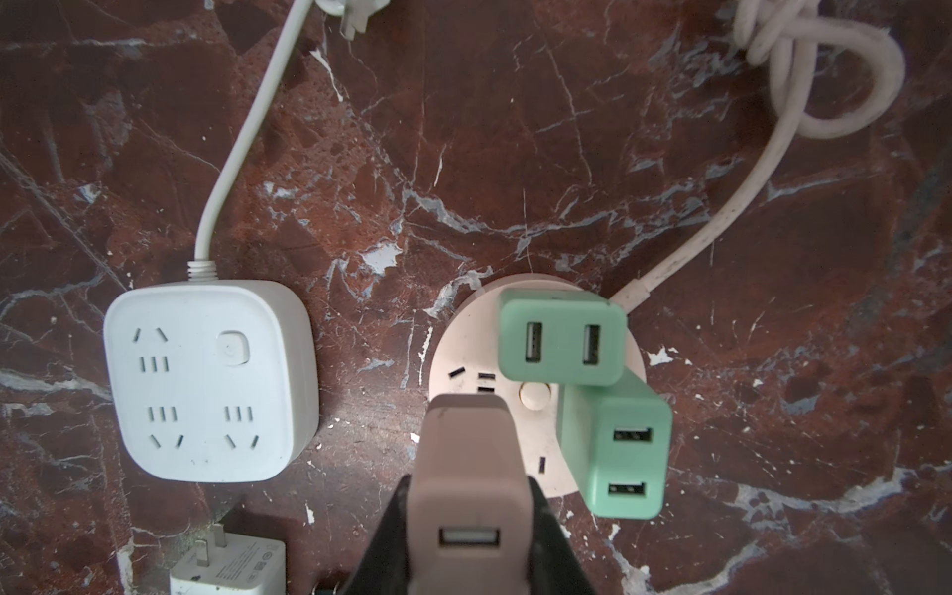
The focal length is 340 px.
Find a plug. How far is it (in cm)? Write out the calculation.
Pixel: (560, 329)
Edge pixels: (499, 334), (625, 340)
Size in pixels = sqrt((625 - 499)^2 + (340 - 334)^2) = 126 px
Actual size: about 3.9 cm
Depth = focal length * actual size / size in pixels = 340 * 3.9 / 126 = 10.5 cm
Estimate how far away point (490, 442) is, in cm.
8.1
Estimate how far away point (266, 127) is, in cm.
17.8
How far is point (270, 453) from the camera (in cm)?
17.1
